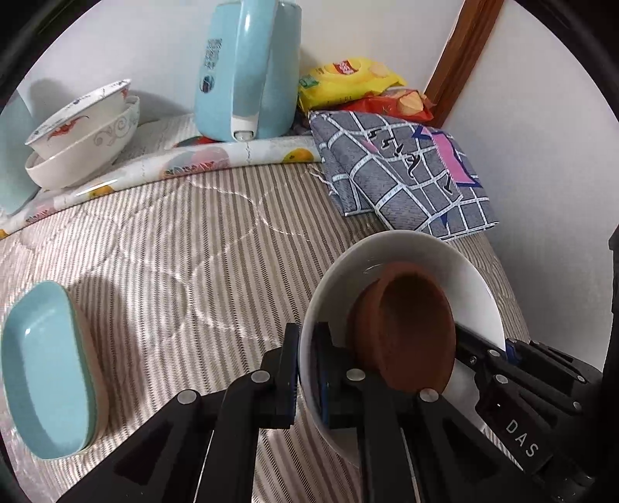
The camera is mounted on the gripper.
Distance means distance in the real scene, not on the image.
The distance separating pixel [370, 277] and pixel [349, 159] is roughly 151 mm.
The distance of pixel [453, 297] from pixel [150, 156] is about 333 mm.
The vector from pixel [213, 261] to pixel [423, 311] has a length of 169 mm.
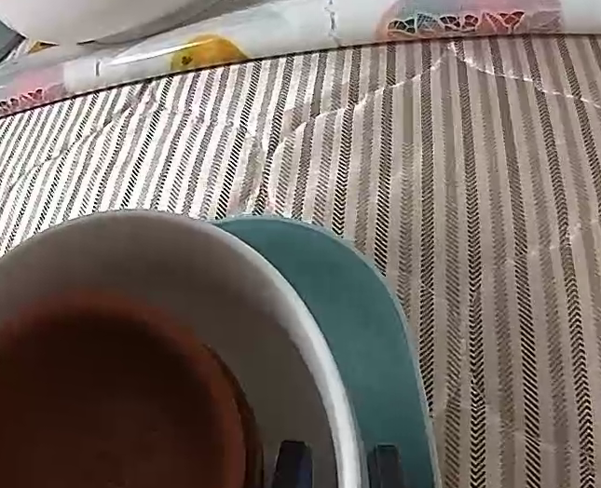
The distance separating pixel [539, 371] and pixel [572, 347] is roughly 13 mm.
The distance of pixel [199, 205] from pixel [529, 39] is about 167 mm.
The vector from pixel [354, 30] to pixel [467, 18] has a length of 51 mm.
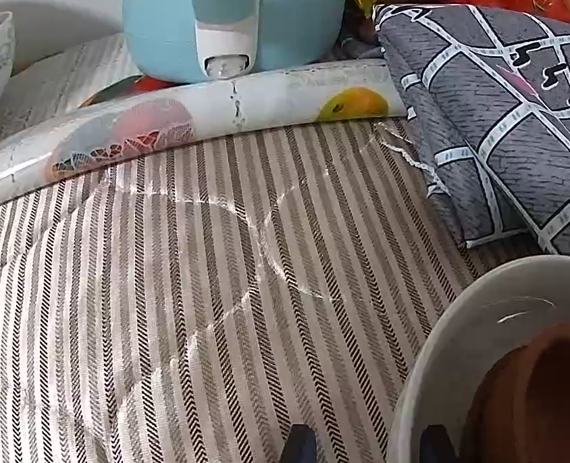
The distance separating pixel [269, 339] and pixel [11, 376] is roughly 118 mm.
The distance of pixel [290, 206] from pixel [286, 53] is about 102 mm.
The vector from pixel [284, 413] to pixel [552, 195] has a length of 131 mm.
